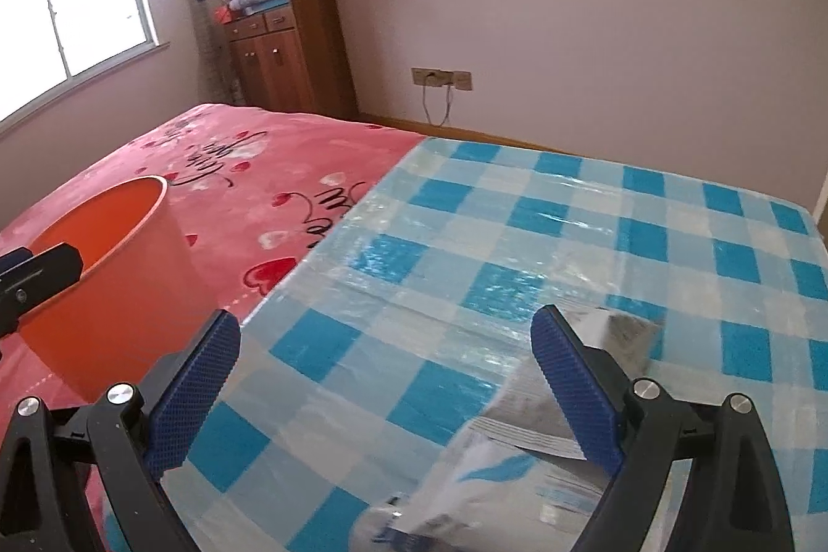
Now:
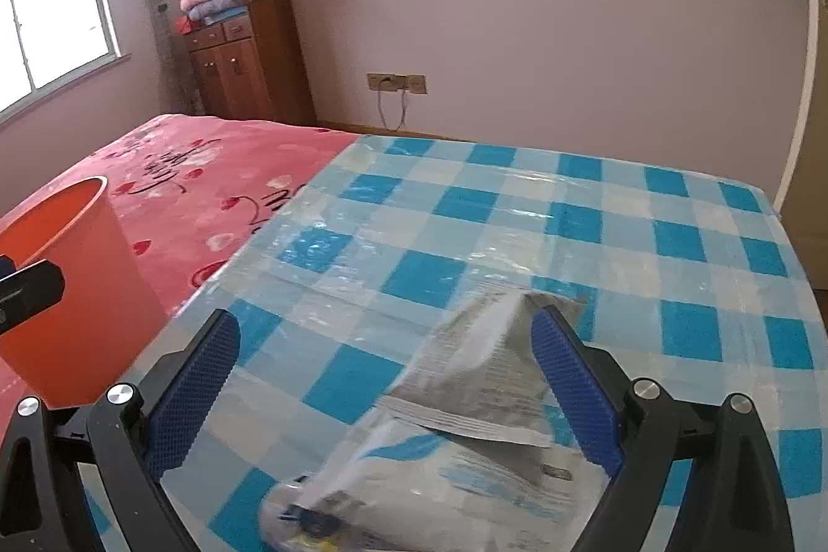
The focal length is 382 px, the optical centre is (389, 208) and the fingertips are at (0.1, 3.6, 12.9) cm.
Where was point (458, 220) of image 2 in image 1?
[532, 232]
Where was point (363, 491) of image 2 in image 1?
[467, 513]
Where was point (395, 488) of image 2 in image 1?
[495, 508]
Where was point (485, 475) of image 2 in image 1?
[576, 493]
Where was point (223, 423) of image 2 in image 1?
[302, 442]
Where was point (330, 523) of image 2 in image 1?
[421, 543]
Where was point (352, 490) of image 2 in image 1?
[456, 513]
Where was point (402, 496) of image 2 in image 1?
[501, 516]
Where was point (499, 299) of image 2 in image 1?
[582, 319]
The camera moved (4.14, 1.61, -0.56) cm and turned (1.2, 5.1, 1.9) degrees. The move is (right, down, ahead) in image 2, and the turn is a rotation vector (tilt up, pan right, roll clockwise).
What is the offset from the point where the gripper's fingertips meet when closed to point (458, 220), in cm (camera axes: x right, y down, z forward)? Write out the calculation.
In image 1: (532, 232)
Lens distortion: too large to triangulate
Depth ≈ 36.9 cm
Right of the camera = (x - centre x) * depth / focal length = (458 - 389) * 36.9 / 382 = 6.7 cm
Down from the camera = (y - centre y) * depth / focal length = (220 - 208) * 36.9 / 382 = 1.2 cm
Offset = (right, down, depth) - fingertips = (6.7, 1.2, 36.9) - (0.1, 3.6, 12.9) = (6.6, -2.4, 24.0) cm
If I closed now, would that point be between the fingertips? no
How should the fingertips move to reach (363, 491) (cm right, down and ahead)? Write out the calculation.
In image 1: (467, 513)
Lens distortion: too large to triangulate
Depth ≈ 14.1 cm
Right of the camera ≈ -1.2 cm
Down from the camera ≈ 13.1 cm
Offset = (right, down, depth) - fingertips = (-1.2, 13.1, 14.1) - (0.1, 3.6, 12.9) = (-1.3, 9.5, 1.2) cm
If I closed now, would that point be between the fingertips? no
